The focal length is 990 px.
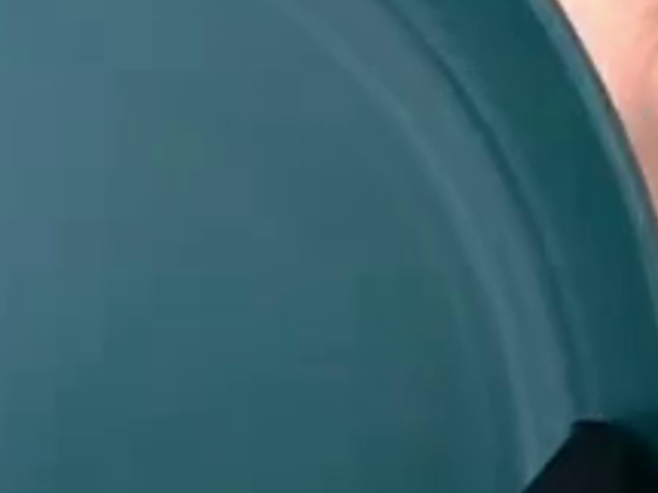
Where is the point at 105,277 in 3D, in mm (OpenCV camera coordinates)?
(-28, 4, 138)

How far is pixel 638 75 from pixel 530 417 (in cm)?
6.8

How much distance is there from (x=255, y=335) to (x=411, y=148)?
1.23 inches

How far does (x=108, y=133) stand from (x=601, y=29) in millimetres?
78

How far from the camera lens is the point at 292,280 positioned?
13.0 cm

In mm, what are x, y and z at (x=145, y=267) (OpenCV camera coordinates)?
(-23, 3, 136)

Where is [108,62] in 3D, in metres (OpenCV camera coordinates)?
(-0.027, -0.024, 0.138)

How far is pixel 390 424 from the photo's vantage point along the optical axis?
4.92 inches

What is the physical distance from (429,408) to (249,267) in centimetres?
2.9

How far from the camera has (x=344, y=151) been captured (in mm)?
127

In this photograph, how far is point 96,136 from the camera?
5.47 inches

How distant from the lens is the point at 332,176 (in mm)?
128

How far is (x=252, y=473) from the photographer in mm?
131

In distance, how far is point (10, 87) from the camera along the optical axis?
14.3cm

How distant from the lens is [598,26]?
15.9 centimetres

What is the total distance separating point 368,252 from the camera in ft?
0.413

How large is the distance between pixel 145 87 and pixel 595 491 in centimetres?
8.2
